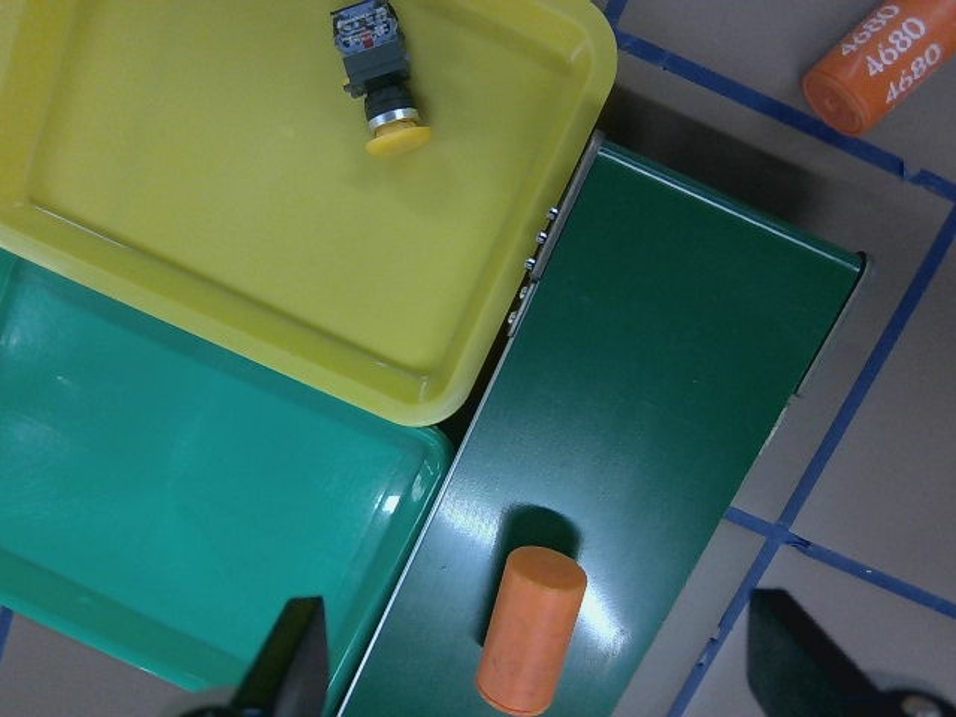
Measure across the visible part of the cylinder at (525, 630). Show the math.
Physical size ~ 4.5 cm
Edges: (490, 620), (567, 642)
Apparent size = sqrt((567 - 490)**2 + (642 - 620)**2) = 80 px
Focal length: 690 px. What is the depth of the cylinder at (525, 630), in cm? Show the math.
Distance from the camera = focal length * physical size / apparent size = 690 * 4.5 / 80 = 38.8 cm
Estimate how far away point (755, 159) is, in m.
0.419
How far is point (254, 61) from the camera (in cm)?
41.7
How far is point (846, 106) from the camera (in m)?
0.387
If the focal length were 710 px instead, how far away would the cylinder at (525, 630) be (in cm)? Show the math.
Distance from the camera = focal length * physical size / apparent size = 710 * 4.5 / 80 = 39.9 cm
